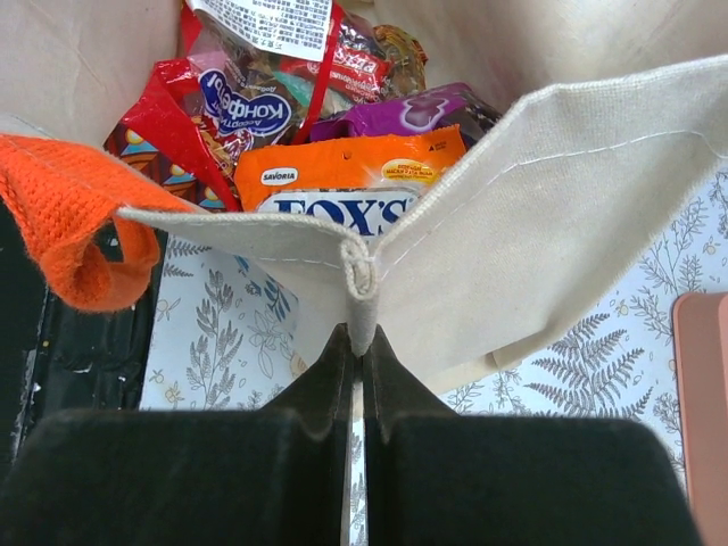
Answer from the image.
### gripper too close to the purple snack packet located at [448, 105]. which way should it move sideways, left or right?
left

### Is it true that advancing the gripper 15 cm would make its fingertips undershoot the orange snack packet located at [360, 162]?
no

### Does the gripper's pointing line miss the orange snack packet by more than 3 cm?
no

